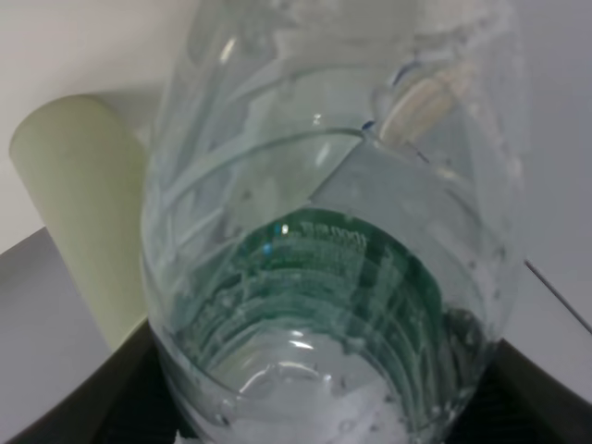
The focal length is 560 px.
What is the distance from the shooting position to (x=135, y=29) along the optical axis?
22.3 cm

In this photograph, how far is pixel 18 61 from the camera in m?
0.196

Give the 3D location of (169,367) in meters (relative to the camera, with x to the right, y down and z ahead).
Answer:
(-0.023, 0.027, 0.105)

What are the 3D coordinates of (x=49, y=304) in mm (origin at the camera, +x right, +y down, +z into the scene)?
(-161, 52, 370)

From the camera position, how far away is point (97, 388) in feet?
0.287

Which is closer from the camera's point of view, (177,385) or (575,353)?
(177,385)

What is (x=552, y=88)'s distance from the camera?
0.315 m

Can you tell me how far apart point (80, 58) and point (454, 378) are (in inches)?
7.11

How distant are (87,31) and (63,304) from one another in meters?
0.221

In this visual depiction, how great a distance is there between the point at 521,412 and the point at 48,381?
371mm

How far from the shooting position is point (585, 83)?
0.310 metres

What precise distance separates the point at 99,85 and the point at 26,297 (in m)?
0.190

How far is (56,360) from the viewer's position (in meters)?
0.383

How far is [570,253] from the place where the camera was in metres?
0.345

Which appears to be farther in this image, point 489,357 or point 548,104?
point 548,104

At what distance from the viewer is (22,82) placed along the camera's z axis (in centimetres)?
20.5

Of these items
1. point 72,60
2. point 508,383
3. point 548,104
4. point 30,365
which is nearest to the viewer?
point 508,383

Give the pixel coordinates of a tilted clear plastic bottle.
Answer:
[324,231]
